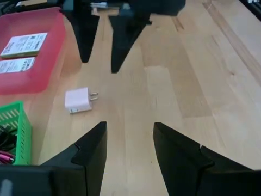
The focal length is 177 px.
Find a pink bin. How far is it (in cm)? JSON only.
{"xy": [15, 83], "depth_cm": 35.0}
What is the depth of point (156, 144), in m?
0.097
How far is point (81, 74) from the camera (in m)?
0.390
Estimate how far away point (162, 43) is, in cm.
41.2
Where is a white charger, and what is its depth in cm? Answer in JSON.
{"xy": [79, 100], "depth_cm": 30.9}
